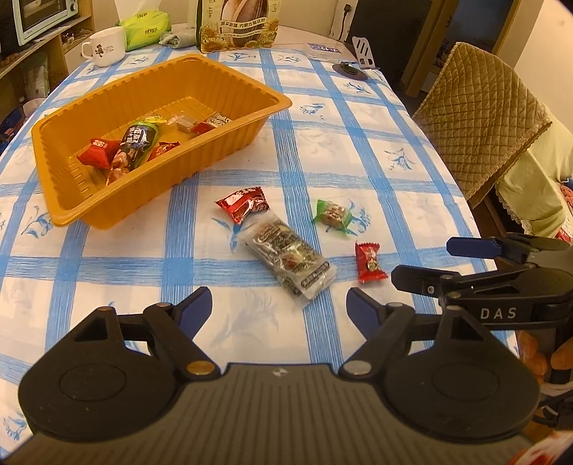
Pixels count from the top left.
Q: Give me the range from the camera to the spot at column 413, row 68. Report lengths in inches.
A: About 85.1 in.
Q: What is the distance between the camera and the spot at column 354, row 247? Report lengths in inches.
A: About 10.3 in.
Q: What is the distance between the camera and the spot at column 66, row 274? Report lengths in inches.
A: About 7.6 in.
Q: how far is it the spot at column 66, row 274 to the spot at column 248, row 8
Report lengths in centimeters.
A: About 59.3 cm.
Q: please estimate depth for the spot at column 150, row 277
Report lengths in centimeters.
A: About 21.1 cm.
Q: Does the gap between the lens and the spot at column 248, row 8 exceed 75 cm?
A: Nope.
